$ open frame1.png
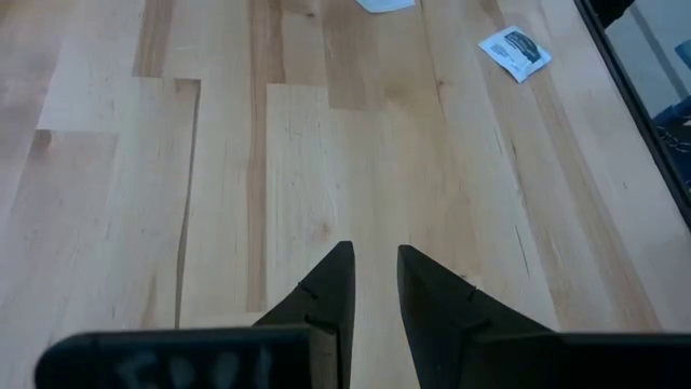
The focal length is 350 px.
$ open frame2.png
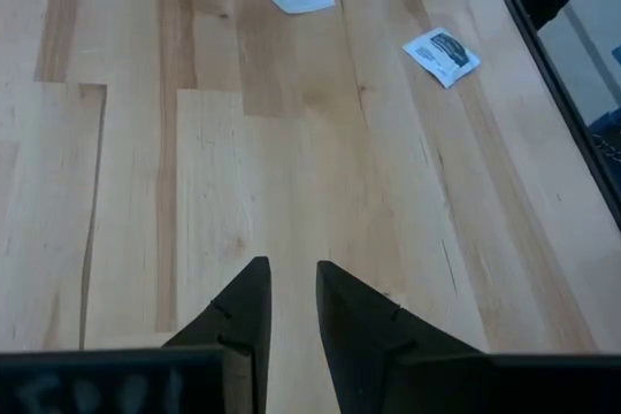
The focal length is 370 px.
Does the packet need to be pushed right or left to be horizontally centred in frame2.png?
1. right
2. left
2
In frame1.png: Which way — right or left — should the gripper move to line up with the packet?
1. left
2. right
2
